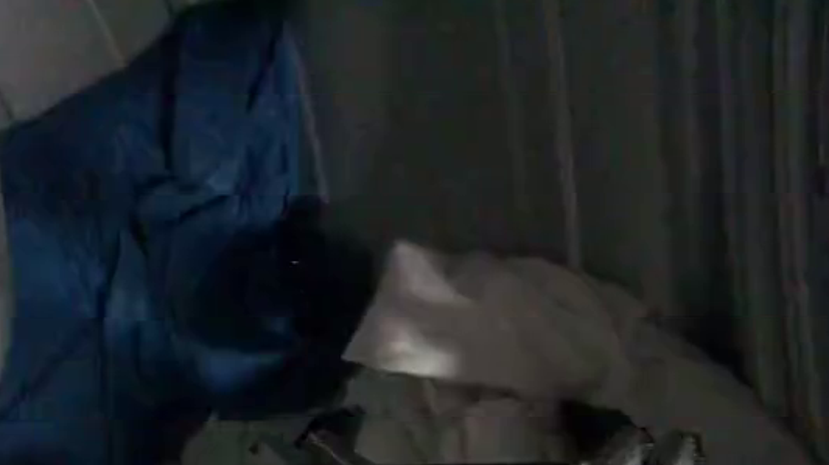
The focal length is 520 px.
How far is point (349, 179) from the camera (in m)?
0.282
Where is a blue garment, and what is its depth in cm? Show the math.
Location: (137, 282)
Edges: (76, 93), (181, 448)
Span in pixels = √((181 − 76)² + (448 − 93)²) = 370 px
Actual span ≈ 23.7 cm
Distance from the camera = focal length × actual span / span in pixels = 520 × 23.7 / 370 = 33.3 cm
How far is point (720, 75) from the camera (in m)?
0.206
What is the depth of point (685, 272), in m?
0.231
